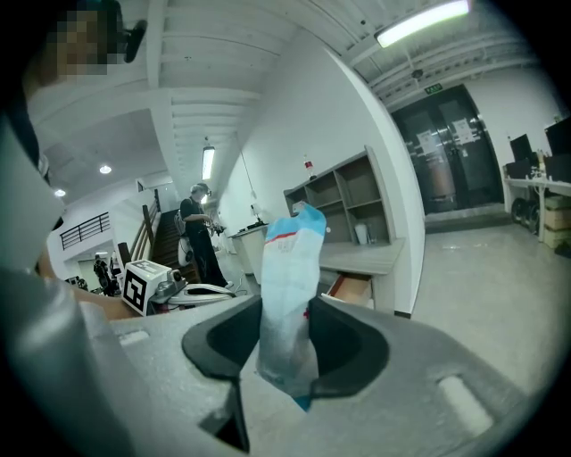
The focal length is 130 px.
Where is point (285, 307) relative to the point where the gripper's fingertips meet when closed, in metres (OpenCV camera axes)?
(0.007, 0.004, -0.016)

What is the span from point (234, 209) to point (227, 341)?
348.9cm

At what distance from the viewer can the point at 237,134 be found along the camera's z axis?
215.3cm

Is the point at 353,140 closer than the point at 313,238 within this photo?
No

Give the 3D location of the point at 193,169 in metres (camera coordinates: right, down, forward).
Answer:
(-2.202, -1.434, 2.692)

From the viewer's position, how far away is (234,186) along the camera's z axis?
114.70 inches

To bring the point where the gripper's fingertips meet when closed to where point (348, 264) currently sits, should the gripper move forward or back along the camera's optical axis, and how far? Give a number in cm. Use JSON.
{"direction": "forward", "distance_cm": 54.7}

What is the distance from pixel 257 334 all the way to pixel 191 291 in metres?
0.194

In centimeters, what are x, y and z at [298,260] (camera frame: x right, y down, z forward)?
(0.9, 2.2, 9.3)

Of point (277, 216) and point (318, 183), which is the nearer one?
point (318, 183)

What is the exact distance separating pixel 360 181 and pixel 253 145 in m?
1.672

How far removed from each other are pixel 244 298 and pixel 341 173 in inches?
39.34

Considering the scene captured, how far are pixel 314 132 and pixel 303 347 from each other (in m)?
1.302

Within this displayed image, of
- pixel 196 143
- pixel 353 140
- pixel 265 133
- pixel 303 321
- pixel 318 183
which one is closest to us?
pixel 303 321

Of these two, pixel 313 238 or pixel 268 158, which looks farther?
pixel 268 158

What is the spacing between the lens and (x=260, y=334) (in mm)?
90

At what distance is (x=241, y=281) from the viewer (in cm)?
198.0

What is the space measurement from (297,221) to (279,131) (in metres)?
1.619

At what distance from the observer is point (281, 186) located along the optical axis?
61.26 inches

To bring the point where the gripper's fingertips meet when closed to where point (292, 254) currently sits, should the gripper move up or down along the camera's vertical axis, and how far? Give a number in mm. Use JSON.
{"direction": "up", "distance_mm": 35}

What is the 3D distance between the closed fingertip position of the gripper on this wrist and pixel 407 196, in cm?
92.9

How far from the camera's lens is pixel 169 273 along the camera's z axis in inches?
7.59

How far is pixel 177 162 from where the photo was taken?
2.065 meters

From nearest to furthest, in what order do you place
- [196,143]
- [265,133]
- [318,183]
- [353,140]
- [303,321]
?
[303,321], [353,140], [318,183], [265,133], [196,143]

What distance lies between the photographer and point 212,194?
4.213 meters

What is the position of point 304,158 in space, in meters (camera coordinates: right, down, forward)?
(0.164, -0.609, 1.075)

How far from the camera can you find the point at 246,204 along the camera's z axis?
8.382 ft
